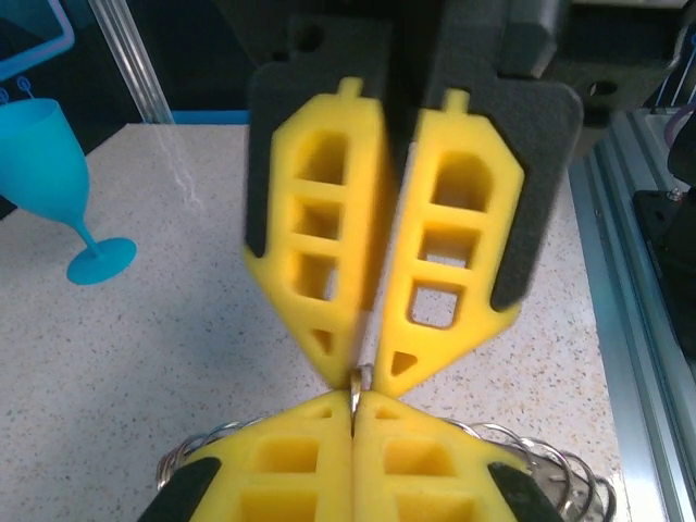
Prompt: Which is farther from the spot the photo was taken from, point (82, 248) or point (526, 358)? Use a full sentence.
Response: Of the two, point (82, 248) and point (526, 358), the farther is point (82, 248).

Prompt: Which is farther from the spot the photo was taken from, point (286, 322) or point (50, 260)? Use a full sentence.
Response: Of the two, point (286, 322) and point (50, 260), the farther is point (50, 260).

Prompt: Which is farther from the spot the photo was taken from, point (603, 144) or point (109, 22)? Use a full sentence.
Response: Of the two, point (603, 144) and point (109, 22), the farther is point (109, 22).

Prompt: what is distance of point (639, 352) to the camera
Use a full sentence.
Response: In camera coordinates, point (639, 352) has a depth of 31.4 cm.

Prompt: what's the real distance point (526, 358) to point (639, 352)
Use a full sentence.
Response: The real-world distance between point (526, 358) and point (639, 352) is approximately 8.4 cm.

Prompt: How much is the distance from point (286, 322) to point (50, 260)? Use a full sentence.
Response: Measured in 3D, the distance from point (286, 322) to point (50, 260) is 50.8 cm.

